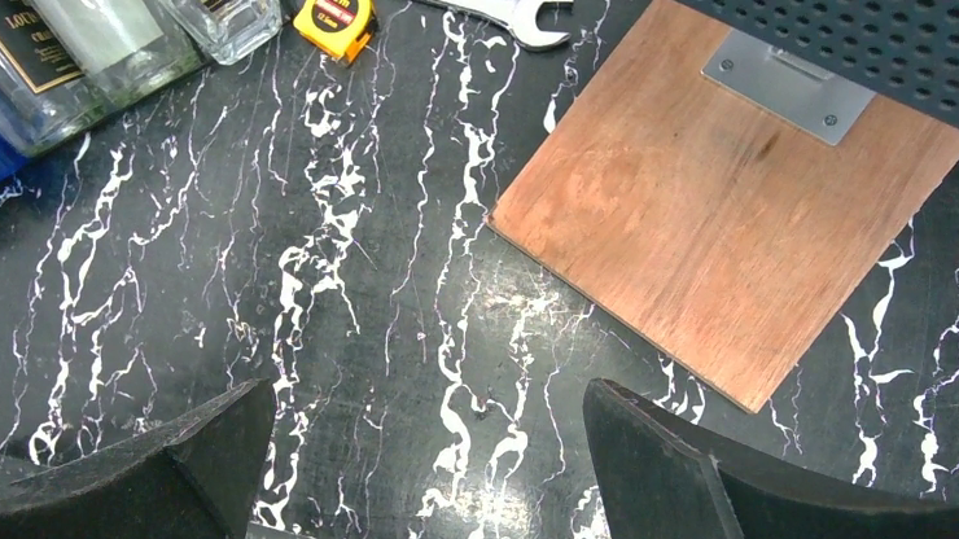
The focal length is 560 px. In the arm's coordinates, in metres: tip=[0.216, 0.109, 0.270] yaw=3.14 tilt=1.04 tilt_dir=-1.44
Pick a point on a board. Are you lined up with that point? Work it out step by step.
Board: at (714, 220)
Going straight down, the gripper lands at: (511, 395)
Gap right in the picture ≈ 0.140 m
Gap up in the picture ≈ 0.113 m
Picture right, in the arm's axes = (cos(yaw), sin(yaw)) = (cos(3.14), sin(3.14)) = (-1.000, 0.002)
Picture up, in the arm's axes = (-sin(yaw), cos(yaw)) = (-0.002, -1.000)
Move = gap right × picture right + gap up × picture up = 0.140 × (-1.000, 0.002) + 0.113 × (-0.002, -1.000) = (-0.140, -0.113) m
New position = tip + move = (0.216, 0.109) + (-0.140, -0.113) = (0.076, -0.004) m
Distance to move = √((-0.140)² + (-0.113)²) = 0.180 m
Lined up (within 0.02 m)? 0.180 ≥ 0.02, so no
